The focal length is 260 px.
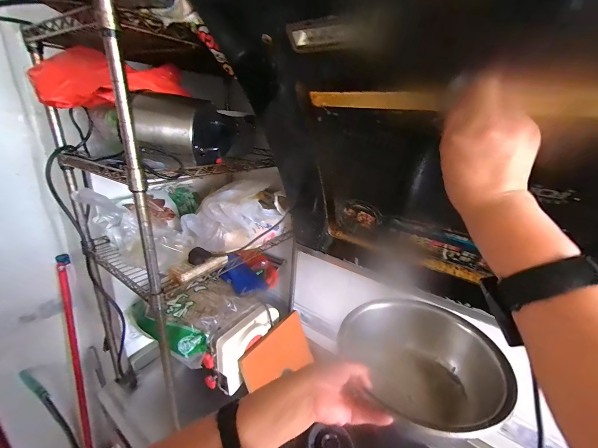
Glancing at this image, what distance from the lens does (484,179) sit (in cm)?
24.1

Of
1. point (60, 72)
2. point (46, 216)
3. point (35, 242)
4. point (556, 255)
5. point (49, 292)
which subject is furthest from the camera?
point (49, 292)

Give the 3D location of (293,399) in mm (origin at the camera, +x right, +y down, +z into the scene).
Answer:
(-7, 221, 324)

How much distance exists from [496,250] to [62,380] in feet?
4.61

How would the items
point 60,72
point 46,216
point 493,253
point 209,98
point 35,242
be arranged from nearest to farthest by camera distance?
point 493,253, point 60,72, point 209,98, point 46,216, point 35,242

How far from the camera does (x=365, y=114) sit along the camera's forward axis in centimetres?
60.1

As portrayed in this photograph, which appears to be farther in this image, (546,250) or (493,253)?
(493,253)

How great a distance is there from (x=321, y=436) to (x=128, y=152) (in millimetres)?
769

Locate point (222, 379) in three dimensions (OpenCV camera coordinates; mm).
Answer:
(-219, 448, 741)

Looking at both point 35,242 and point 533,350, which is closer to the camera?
point 533,350

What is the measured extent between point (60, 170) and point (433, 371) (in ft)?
2.68

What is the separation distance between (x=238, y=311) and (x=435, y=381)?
0.52 metres

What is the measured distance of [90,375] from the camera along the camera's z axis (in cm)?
101.3

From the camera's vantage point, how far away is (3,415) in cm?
88.9

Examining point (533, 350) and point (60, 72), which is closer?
point (533, 350)

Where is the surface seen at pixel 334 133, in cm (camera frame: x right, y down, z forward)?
(8.6, -21.7, 61.8)

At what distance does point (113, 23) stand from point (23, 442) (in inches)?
56.51

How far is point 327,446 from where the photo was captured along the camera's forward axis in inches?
25.36

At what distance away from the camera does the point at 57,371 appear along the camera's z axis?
37.40 inches

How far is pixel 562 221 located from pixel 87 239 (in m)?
0.93

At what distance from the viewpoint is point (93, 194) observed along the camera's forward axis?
0.59 m

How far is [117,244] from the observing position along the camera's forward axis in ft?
2.05

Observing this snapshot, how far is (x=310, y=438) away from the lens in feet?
2.12
